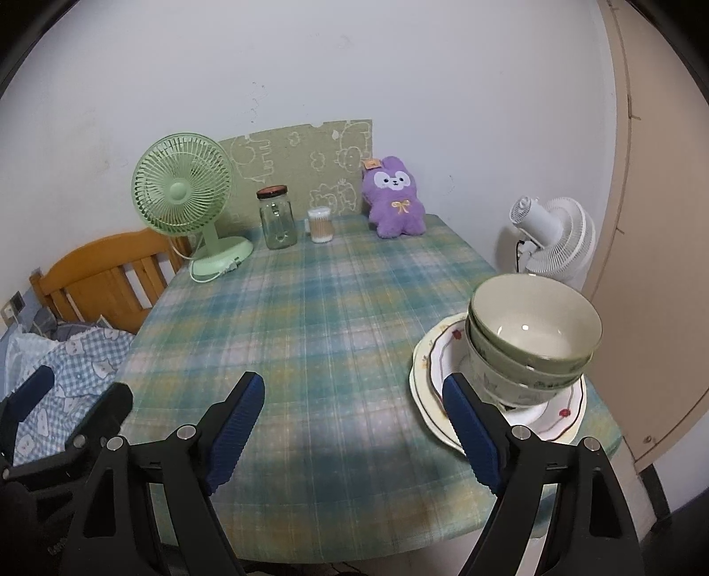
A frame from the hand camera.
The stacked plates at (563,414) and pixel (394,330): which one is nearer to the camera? The stacked plates at (563,414)
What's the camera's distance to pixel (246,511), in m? 0.185 metres
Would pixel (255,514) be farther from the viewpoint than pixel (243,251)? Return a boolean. False
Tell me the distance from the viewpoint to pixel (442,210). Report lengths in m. 0.755 metres
